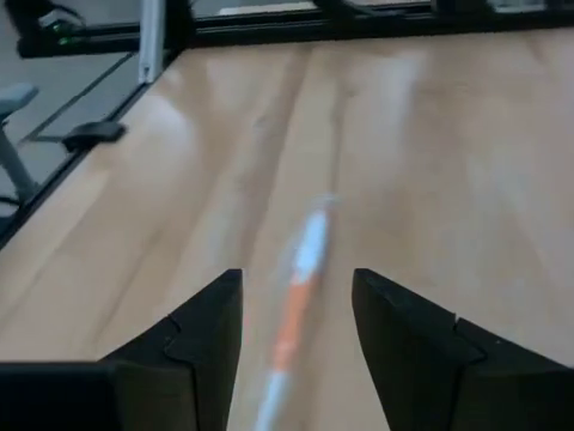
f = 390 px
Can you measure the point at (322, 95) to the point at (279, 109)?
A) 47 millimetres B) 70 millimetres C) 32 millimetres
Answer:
A)
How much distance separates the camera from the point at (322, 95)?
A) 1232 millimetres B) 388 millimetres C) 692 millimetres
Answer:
B)
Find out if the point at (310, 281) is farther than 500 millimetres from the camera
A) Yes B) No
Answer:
B)
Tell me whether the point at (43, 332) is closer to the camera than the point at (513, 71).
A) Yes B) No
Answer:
A)
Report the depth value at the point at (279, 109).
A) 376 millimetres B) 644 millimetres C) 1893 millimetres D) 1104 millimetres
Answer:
A)
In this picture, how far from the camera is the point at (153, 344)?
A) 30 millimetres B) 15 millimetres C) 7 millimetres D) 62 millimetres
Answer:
D)
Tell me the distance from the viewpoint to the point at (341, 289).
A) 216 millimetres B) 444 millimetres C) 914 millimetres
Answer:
A)
